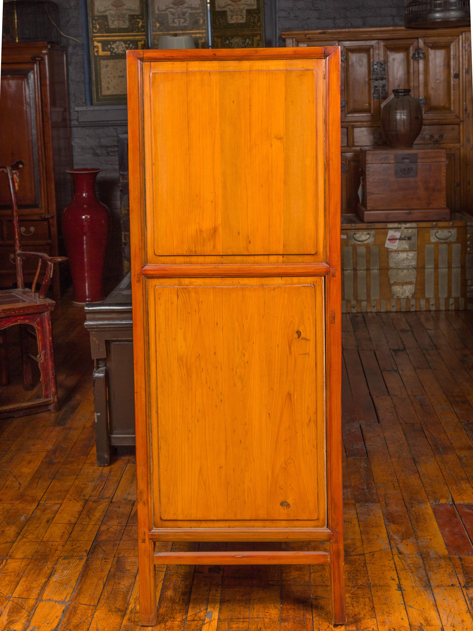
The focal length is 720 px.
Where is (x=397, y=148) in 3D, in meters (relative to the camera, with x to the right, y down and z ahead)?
(1.29, -1.33, 5.72)

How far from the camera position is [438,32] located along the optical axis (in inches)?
243

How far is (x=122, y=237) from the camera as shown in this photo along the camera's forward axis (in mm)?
6168

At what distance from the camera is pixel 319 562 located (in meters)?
2.06

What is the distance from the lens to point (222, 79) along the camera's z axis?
1854 mm

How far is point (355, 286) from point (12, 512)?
352 cm

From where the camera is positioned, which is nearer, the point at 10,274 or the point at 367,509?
the point at 367,509

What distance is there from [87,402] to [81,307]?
2.20 meters

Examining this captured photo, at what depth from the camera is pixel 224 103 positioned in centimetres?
187

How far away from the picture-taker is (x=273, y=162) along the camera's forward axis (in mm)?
1886

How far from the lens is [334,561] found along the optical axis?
2043 millimetres

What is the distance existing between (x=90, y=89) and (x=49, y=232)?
1467mm

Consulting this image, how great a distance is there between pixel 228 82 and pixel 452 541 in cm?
171

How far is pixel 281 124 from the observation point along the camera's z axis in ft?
6.13

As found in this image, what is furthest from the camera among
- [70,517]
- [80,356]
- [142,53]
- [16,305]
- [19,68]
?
[19,68]

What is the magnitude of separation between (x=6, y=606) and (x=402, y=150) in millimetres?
4528

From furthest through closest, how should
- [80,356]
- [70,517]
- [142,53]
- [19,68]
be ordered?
[19,68] > [80,356] > [70,517] > [142,53]

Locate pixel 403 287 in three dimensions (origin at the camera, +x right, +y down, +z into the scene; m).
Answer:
(1.31, -0.22, 5.63)

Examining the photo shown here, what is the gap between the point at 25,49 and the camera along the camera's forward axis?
6.08m

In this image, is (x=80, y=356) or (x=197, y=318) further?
(x=80, y=356)

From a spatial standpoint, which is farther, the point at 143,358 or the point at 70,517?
the point at 70,517

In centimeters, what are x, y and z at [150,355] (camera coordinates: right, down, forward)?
(-24, 11, 201)

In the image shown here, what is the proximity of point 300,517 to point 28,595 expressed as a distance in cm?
89
